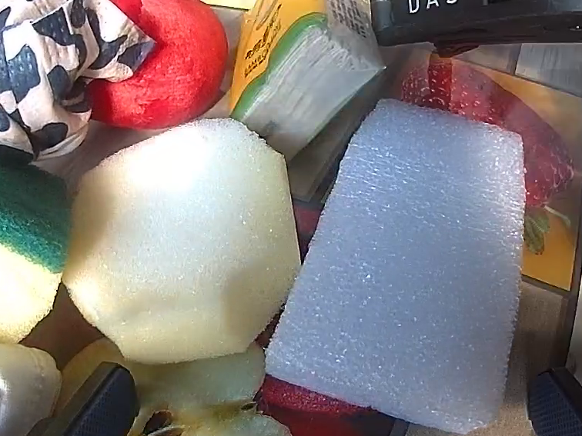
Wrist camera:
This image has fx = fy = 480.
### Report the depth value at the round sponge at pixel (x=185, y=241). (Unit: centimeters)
around 10.8 centimeters

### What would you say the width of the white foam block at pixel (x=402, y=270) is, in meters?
around 0.047 meters

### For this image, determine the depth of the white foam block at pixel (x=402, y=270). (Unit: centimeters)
around 10.0 centimeters

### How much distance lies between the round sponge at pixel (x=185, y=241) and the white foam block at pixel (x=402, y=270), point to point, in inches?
around 2.0 inches

